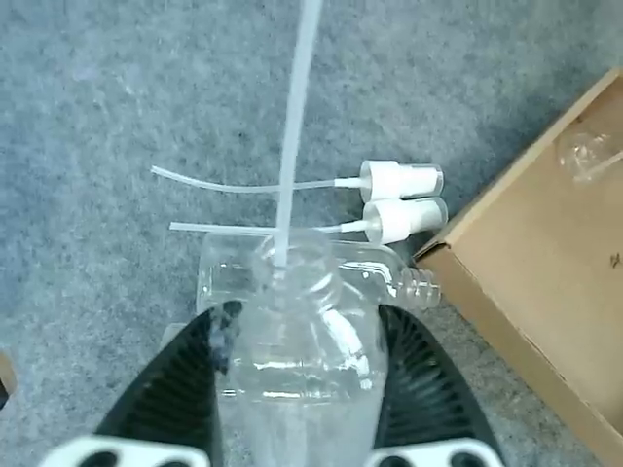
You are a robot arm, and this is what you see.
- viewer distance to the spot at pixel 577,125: 26.6 cm
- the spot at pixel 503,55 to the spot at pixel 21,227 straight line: 28.9 cm
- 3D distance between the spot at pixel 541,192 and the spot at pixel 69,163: 25.6 cm
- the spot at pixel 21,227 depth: 21.1 cm
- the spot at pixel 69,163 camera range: 22.3 cm
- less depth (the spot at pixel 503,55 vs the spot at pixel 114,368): the spot at pixel 114,368
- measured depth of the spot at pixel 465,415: 8.3 cm
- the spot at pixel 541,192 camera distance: 25.4 cm
